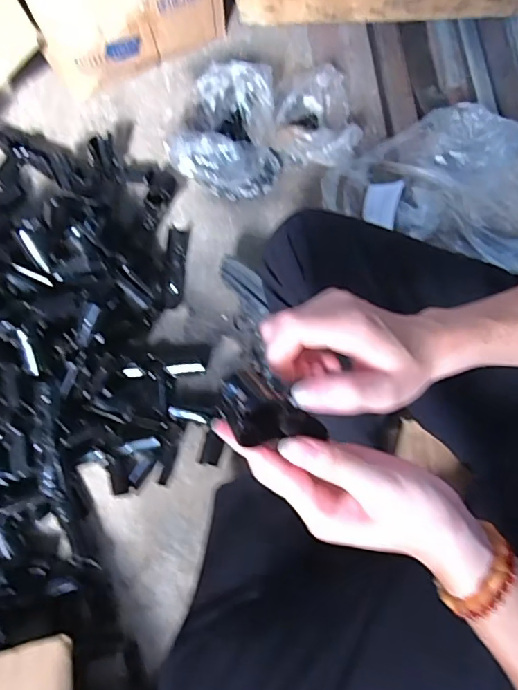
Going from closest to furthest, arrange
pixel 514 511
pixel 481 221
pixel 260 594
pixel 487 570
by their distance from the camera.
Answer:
pixel 487 570, pixel 514 511, pixel 260 594, pixel 481 221

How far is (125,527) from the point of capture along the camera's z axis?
2.266ft

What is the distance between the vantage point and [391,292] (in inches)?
20.80

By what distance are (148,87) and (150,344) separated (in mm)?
435

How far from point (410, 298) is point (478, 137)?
12.36 inches

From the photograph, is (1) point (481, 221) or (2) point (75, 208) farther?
(2) point (75, 208)

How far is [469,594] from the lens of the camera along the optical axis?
12.48 inches

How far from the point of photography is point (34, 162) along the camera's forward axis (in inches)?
31.64

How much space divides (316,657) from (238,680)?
2.75 inches

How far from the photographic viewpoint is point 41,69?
2.807 ft

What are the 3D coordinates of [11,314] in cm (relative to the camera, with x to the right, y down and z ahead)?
(-28.3, -3.5, 59.9)

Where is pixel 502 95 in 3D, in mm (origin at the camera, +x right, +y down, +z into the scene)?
(385, -396, 829)

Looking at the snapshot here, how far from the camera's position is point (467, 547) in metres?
0.313

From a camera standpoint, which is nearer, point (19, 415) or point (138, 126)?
point (19, 415)

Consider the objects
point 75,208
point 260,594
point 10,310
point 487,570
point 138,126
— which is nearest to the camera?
point 487,570

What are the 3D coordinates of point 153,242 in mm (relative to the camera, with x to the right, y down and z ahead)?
(-156, -152, 774)

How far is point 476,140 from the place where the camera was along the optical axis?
0.697 m

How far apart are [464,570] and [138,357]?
495 mm

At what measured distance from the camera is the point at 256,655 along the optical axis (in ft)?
1.513

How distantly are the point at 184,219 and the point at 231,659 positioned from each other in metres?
0.580

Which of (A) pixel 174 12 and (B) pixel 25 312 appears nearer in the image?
(B) pixel 25 312

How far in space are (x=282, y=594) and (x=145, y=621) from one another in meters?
0.251

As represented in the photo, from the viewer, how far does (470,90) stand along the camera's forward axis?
2.727ft
